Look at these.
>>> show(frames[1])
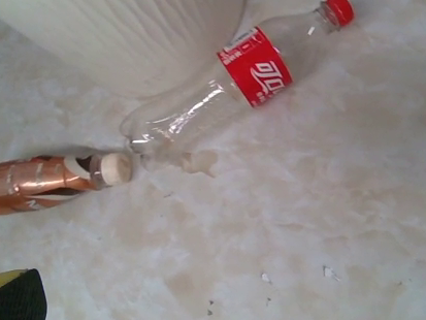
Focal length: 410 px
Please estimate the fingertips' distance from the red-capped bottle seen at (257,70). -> roughly 28.1 cm
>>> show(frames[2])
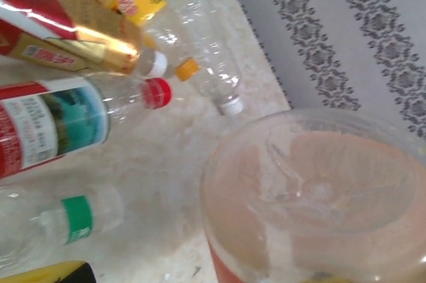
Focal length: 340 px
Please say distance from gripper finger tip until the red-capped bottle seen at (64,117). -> roughly 21.7 cm
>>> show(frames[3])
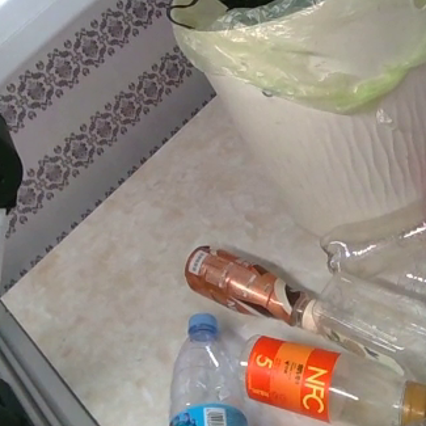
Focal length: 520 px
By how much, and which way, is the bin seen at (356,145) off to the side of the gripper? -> right: 16.1 cm
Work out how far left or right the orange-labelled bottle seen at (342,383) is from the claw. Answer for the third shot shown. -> right: 13.0 cm
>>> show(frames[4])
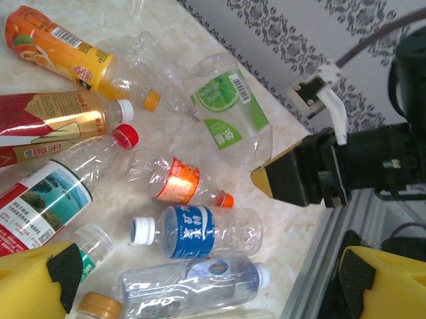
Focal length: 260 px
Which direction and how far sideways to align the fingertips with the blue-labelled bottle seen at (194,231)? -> left: 1.8 cm
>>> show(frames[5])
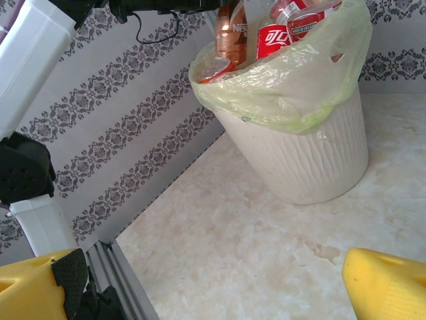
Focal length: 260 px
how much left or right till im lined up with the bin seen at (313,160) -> right: 16.1 cm
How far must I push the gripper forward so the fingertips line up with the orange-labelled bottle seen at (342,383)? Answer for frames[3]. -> roughly 23.2 cm
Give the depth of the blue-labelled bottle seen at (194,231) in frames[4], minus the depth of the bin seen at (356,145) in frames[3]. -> -19.1 cm
